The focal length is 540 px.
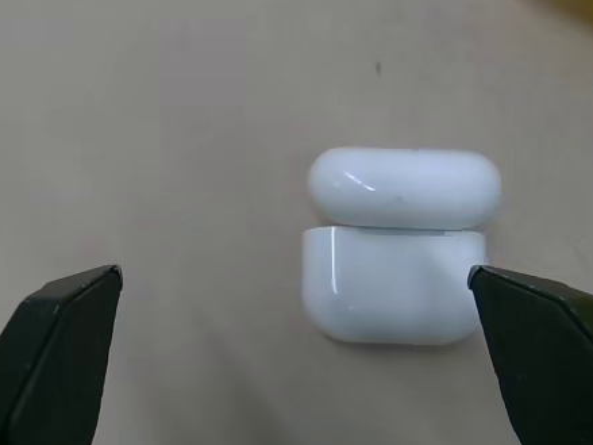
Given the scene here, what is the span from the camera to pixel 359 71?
0.173 metres

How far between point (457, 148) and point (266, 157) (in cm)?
5.8

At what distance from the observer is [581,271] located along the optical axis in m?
0.158

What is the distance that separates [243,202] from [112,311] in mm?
69

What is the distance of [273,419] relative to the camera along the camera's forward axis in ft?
0.448

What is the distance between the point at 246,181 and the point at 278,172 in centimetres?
1.0

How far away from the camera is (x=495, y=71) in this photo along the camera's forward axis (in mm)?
176

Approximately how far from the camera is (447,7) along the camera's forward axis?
0.596 ft

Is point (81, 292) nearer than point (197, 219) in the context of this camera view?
Yes

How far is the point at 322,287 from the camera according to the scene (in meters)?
0.140

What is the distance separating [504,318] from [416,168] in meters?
0.054

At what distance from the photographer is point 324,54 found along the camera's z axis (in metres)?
0.173

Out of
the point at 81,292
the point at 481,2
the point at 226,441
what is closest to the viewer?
the point at 81,292

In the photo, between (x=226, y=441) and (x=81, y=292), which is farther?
(x=226, y=441)

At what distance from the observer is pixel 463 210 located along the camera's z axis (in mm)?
139

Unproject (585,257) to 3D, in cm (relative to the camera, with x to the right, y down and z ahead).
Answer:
(8.3, 1.0, 16.0)

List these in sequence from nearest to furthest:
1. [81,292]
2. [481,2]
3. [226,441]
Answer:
1. [81,292]
2. [226,441]
3. [481,2]

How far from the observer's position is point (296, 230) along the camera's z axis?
0.510 feet

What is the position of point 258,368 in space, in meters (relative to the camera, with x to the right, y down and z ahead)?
(-0.010, 0.039, 0.141)

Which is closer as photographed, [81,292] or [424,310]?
[81,292]

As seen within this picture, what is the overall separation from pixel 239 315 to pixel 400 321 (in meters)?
0.043

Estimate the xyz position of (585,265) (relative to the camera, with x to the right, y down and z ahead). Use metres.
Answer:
(0.082, 0.013, 0.159)
